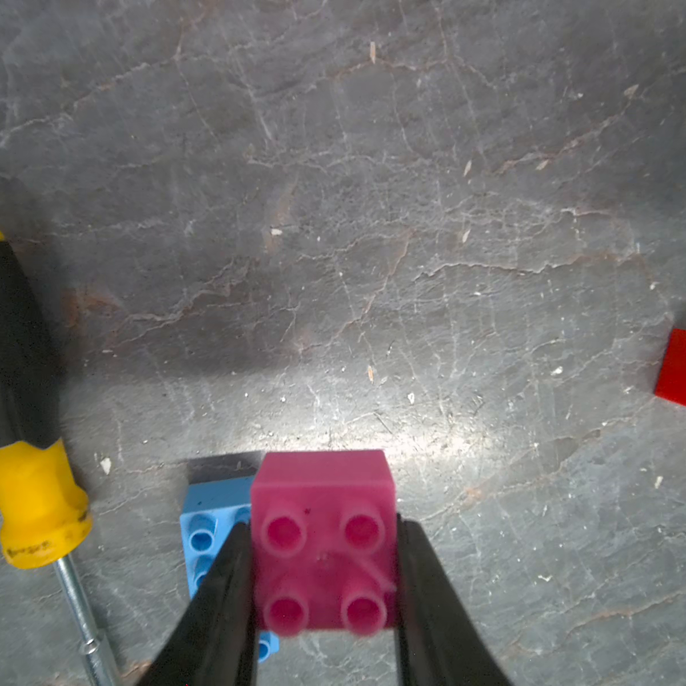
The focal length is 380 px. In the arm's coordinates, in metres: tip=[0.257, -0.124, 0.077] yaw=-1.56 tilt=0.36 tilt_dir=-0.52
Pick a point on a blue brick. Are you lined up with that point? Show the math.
Blue brick: at (219, 501)
Spot straight below the gripper: (321, 551)
Error right in the picture: about -0.029 m
Error up in the picture: about -0.016 m, ignoring height (the point only appears above the landing spot because of the viewpoint)
Picture right, in the arm's axes = (cos(yaw), sin(yaw)) = (cos(-1.56), sin(-1.56)) = (0.011, -1.000)
Picture up, in the arm's axes = (-sin(yaw), cos(yaw)) = (1.000, 0.011)
Move = error right * picture right + error up * picture up = -0.029 * (0.011, -1.000) + (-0.016) * (1.000, 0.011) = (-0.016, 0.029) m
Target = tip + move = (0.257, -0.124) + (-0.016, 0.029) = (0.241, -0.095) m
Length of the move = sqrt((-0.016)^2 + 0.029^2) = 0.033 m
Lined up (within 0.02 m)? 0.033 >= 0.02, so no
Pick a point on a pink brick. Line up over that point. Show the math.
Pink brick: at (322, 496)
Spot straight below the gripper: (321, 551)
Error right in the picture: about -0.002 m
Error up in the picture: about 0.020 m
Picture right, in the arm's axes = (cos(yaw), sin(yaw)) = (cos(-1.56), sin(-1.56)) = (0.011, -1.000)
Picture up, in the arm's axes = (-sin(yaw), cos(yaw)) = (1.000, 0.011)
Move = error right * picture right + error up * picture up = -0.002 * (0.011, -1.000) + 0.020 * (1.000, 0.011) = (0.020, 0.002) m
Target = tip + move = (0.257, -0.124) + (0.020, 0.002) = (0.277, -0.122) m
Length of the move = sqrt(0.020^2 + 0.002^2) = 0.02010 m
Already lined up (within 0.02 m)? 0.02010 >= 0.02, so no
